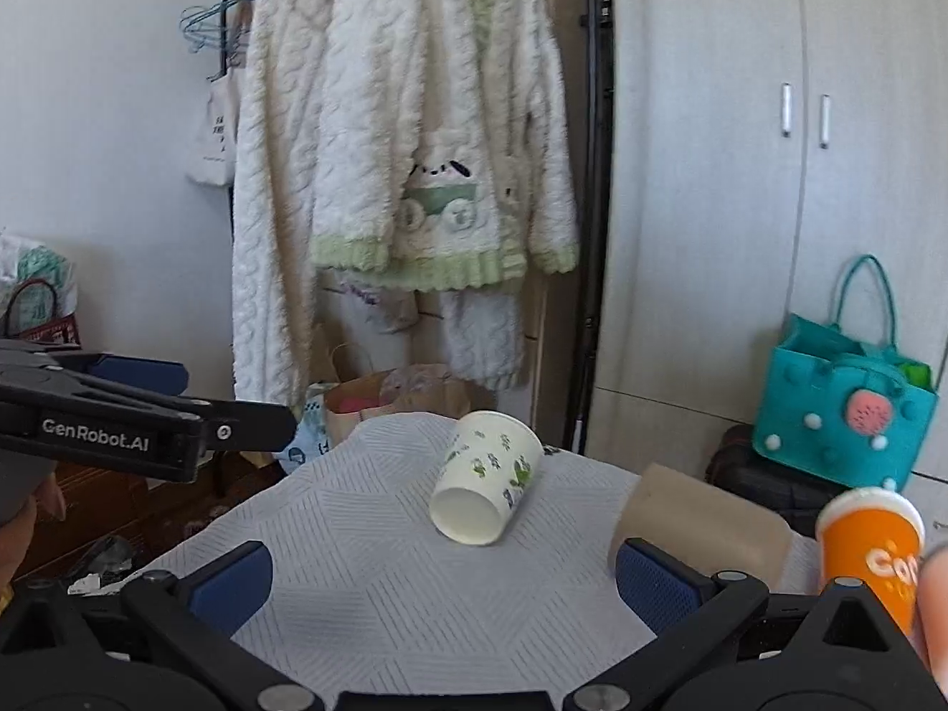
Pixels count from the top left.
The actual length of the leaf-printed paper cup seen at [493, 460] is close to ten centimetres.
The range from the camera to the orange cup seen at [871, 534] is twenty-five centimetres.
From the image, the width of the leaf-printed paper cup seen at [493, 460] is estimated at six centimetres.
The distance between the camera and the leaf-printed paper cup seen at [493, 460] comes out to thirty-six centimetres.
